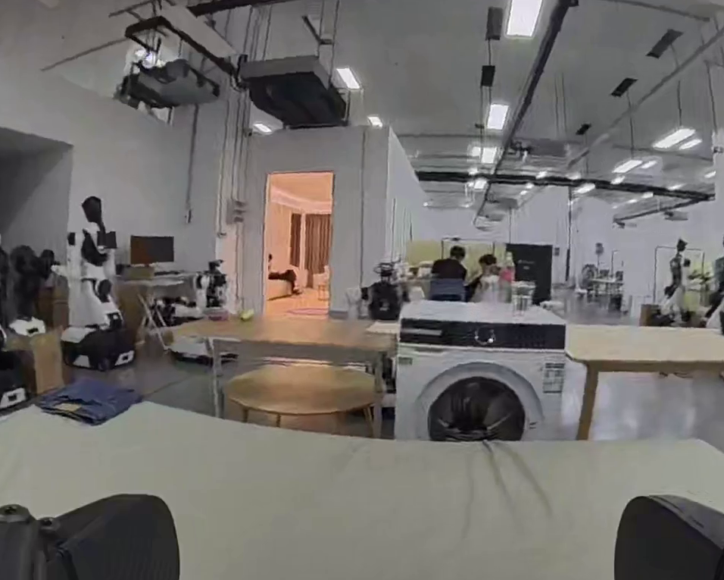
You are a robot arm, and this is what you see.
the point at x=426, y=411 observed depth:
57.5 inches
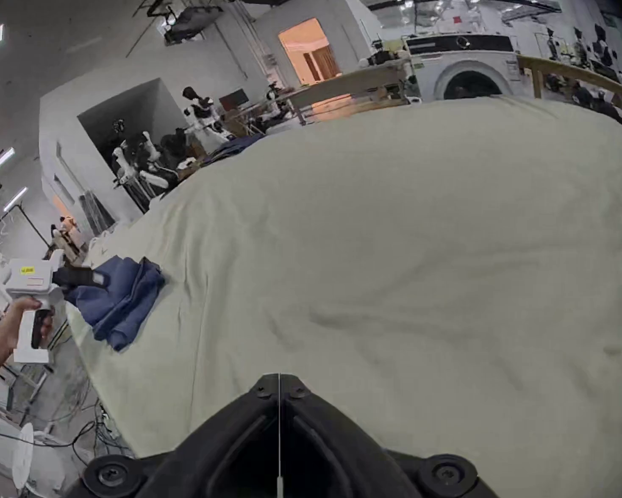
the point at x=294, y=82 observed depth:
213.1 inches
